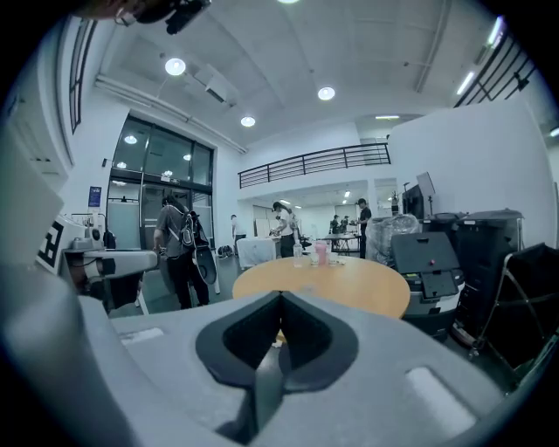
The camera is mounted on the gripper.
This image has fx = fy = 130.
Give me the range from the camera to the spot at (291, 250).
Estimated at 3.05 meters.
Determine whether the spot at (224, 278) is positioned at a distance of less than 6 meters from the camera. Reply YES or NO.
YES.
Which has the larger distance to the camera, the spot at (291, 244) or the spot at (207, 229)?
the spot at (207, 229)
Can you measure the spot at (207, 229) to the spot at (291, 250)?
About 3.34 meters.
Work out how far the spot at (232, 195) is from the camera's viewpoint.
Around 5.36 meters.
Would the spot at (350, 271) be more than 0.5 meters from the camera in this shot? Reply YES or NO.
YES.
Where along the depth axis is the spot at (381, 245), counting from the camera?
Somewhere near 1.25 meters.
